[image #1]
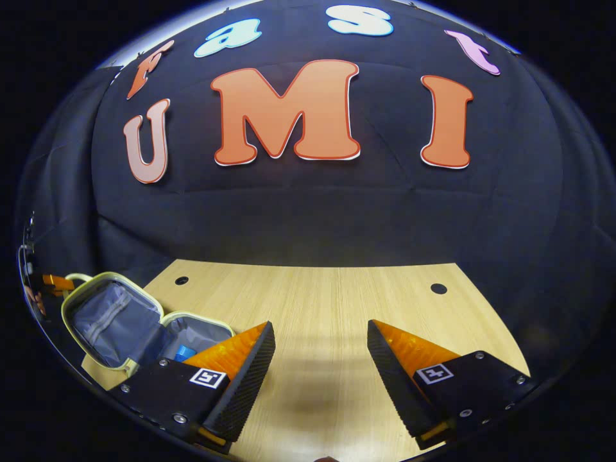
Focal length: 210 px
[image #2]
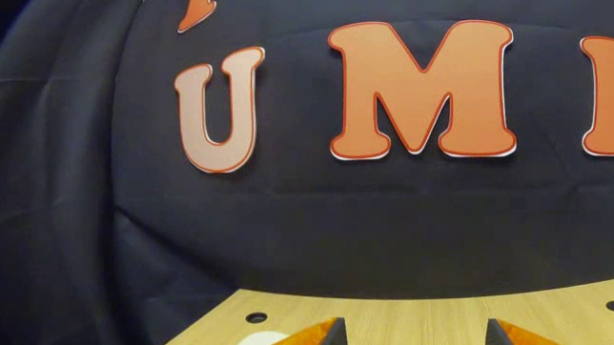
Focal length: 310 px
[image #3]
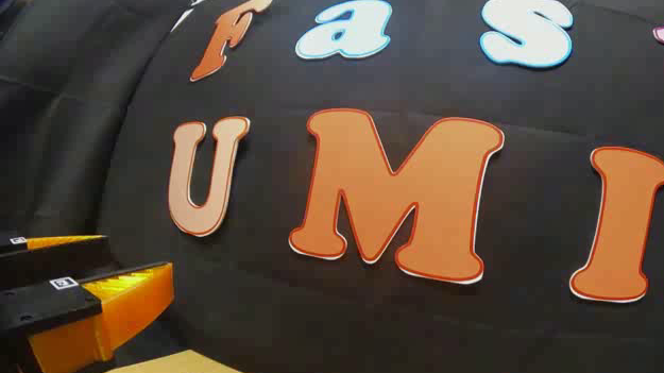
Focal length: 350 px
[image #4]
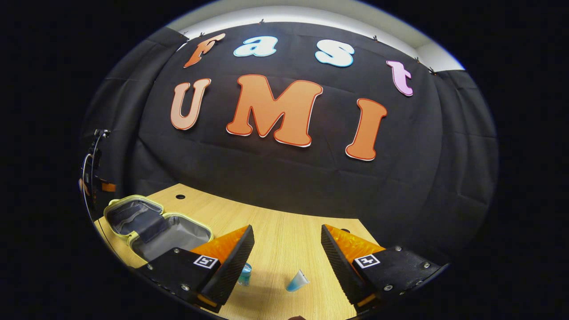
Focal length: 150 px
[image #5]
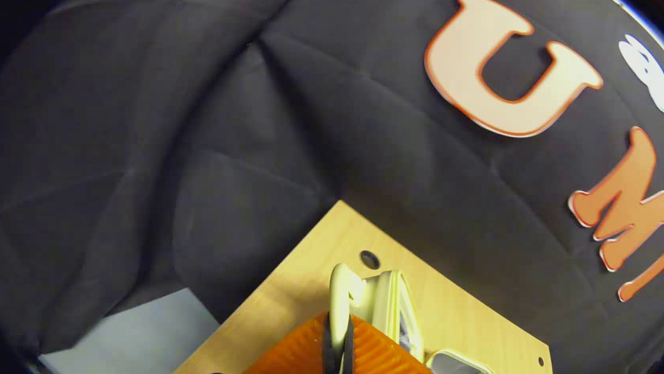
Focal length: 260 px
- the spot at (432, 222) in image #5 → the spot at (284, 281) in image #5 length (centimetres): 41.1
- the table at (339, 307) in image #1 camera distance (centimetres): 46.9
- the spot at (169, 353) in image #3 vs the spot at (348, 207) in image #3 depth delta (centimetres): 13.5
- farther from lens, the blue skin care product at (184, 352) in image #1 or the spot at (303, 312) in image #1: spot at (303, 312) in image #1
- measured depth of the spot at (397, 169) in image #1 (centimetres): 42.7
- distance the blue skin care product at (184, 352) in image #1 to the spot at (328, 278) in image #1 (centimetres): 44.8
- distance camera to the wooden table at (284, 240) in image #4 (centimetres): 45.5
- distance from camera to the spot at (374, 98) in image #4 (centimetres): 47.2
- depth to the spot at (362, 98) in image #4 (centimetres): 47.8
